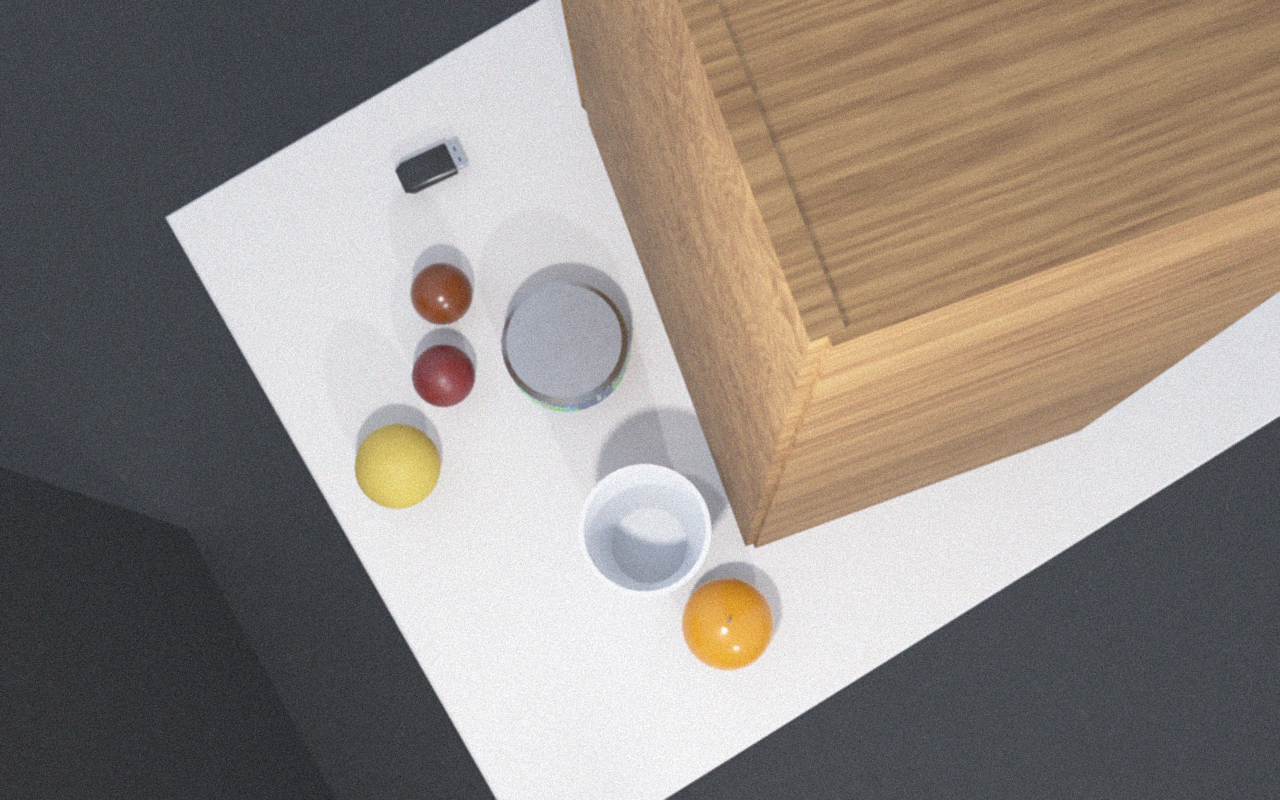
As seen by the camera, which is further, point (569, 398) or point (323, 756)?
point (323, 756)

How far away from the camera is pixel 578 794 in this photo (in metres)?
1.027

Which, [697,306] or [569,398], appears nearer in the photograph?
[697,306]

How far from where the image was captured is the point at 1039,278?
46.0 centimetres

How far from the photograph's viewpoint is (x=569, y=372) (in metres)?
1.044

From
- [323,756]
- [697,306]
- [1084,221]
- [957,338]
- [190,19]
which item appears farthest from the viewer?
[190,19]

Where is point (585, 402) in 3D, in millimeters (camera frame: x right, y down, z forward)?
(-36, 2, 1049)

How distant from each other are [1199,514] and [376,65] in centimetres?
115.2

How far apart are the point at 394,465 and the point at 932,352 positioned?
1.834 feet

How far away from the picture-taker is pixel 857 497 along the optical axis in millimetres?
949

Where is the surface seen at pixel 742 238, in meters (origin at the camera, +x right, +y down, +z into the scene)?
(0.034, -0.053, 0.515)

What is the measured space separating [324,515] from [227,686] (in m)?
0.285

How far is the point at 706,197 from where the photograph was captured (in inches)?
22.58

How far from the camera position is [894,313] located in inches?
17.75

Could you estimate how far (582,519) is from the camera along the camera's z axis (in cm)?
95.9

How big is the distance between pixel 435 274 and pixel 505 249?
0.065 meters

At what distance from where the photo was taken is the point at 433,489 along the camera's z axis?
3.420 ft
